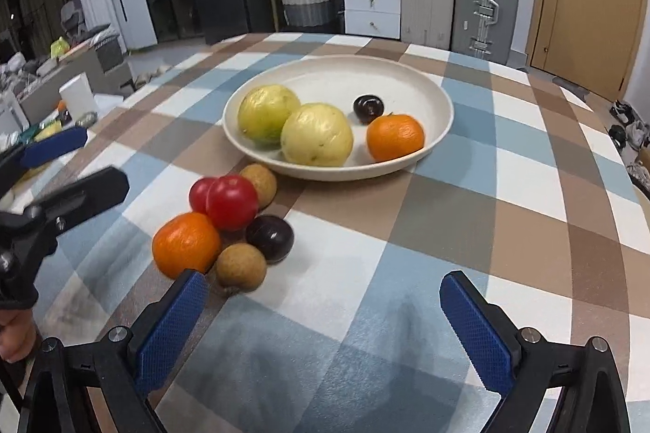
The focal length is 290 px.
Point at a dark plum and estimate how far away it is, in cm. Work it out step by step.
Pixel: (270, 238)
Edges: (254, 218), (288, 253)
Size in pixels = √((288 − 254)² + (253 − 218)²) = 49 px
True size ≈ 2.6 cm
Distance from the camera = focal length × true size / size in pixels = 290 × 2.6 / 49 = 15.4 cm
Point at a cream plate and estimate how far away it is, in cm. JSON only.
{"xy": [431, 92], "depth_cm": 24.1}
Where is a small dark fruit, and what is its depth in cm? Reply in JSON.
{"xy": [368, 108], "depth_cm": 22.1}
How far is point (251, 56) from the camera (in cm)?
40.2
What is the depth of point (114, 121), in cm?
31.7
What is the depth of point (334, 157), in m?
0.17
